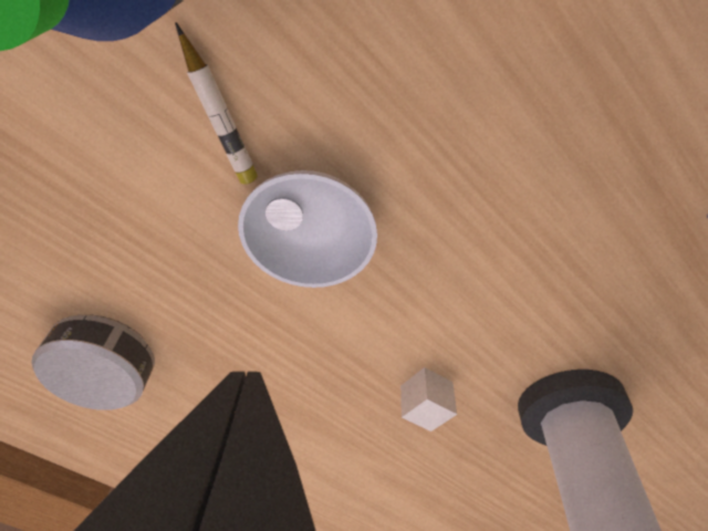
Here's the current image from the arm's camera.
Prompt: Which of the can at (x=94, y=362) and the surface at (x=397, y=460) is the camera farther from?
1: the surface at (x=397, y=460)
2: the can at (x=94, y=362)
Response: 1

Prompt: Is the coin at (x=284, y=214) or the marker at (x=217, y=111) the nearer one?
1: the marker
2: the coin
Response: 1

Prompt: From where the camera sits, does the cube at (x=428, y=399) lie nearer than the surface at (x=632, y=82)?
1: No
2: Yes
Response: 1

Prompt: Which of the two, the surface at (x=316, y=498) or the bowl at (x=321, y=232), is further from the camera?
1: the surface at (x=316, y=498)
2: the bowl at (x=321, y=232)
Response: 1

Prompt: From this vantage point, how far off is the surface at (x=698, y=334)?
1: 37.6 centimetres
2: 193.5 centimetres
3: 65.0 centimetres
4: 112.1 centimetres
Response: 1

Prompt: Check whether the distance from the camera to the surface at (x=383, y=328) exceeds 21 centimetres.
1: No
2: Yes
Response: 2

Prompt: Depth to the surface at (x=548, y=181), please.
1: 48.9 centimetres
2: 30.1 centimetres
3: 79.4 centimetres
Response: 2

